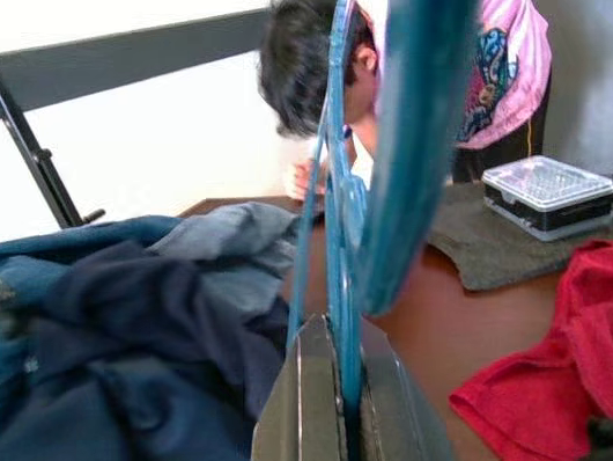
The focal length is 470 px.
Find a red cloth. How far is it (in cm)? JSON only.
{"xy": [600, 363], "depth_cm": 31.4}
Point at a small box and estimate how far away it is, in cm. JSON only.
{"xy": [556, 200], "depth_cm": 50.8}
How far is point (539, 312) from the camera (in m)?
0.433
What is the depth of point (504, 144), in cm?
104.6
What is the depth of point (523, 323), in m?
0.423
